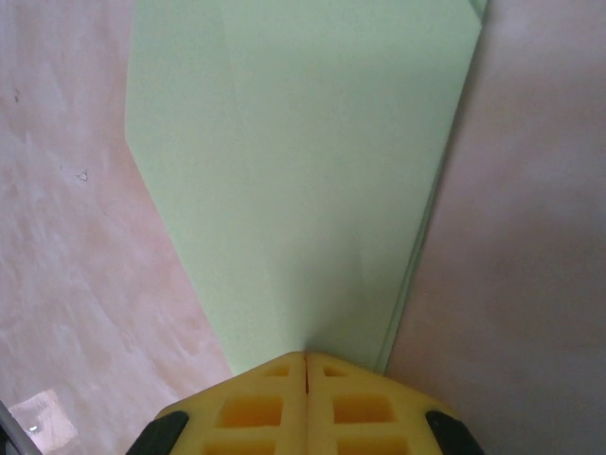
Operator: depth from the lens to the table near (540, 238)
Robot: It's about 6cm away.
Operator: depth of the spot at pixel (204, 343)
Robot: It's about 12cm away.
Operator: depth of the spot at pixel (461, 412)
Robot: It's about 8cm away.
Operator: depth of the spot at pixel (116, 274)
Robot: It's about 14cm away.
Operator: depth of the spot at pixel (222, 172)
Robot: It's about 10cm away.
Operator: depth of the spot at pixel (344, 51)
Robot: It's about 7cm away.
